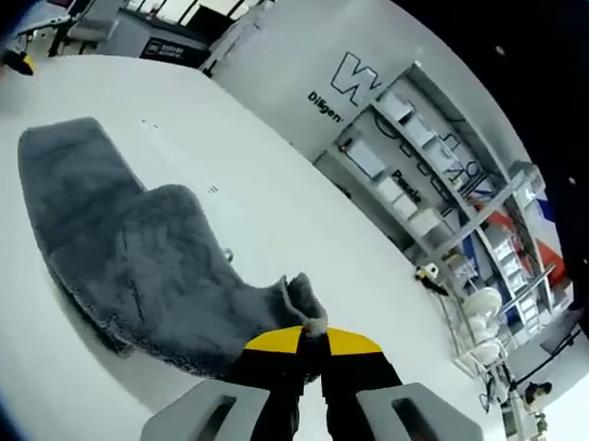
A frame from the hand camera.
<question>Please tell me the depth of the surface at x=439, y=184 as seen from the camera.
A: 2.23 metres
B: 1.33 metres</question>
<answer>A</answer>
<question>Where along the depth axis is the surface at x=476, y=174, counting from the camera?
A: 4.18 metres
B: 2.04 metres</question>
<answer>B</answer>
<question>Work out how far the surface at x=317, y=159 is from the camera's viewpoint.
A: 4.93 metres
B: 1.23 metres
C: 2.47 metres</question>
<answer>C</answer>
